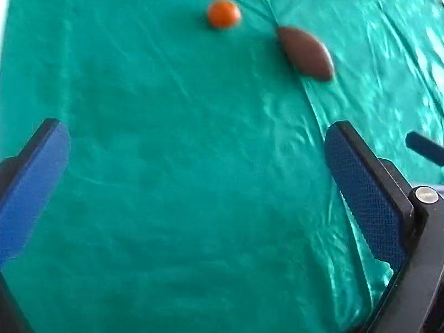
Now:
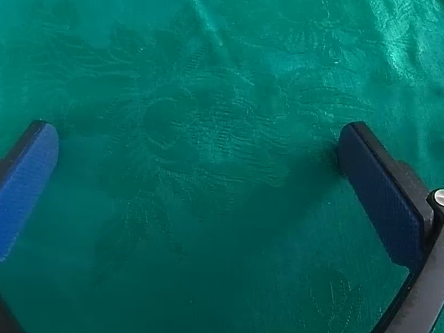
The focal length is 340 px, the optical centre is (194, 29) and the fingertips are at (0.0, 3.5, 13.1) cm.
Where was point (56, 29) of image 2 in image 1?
[103, 81]
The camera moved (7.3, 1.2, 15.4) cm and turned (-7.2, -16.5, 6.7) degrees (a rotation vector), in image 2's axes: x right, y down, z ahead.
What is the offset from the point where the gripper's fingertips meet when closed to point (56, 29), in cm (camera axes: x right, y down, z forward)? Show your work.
Same point in image 1: (103, 81)
Lens distortion: small
Without the rotation = (103, 81) rotated by (7.2, 16.5, -6.7) degrees = (207, 41)
Disparity in x = 207 - 56 = 151 px
Pixels from centre = 207 - 194 = 13 px
Depth = (focal length × move right - pixels from centre × move ahead) / disparity = (340 × 7.3 - 13 × 15.4) / 151 = (2482 - 200.2) / 151 = 2281.8 / 151 = 15.1 cm
Right of the camera ≈ -6.5 cm
Down from the camera ≈ 0.0 cm
Offset = (right, down, depth) - fingertips = (-6.5, 0.0, 15.1) - (0.0, 3.5, 13.1) = (-6.5, -3.5, 2.0) cm
Would the fingertips close on that exact spot? no
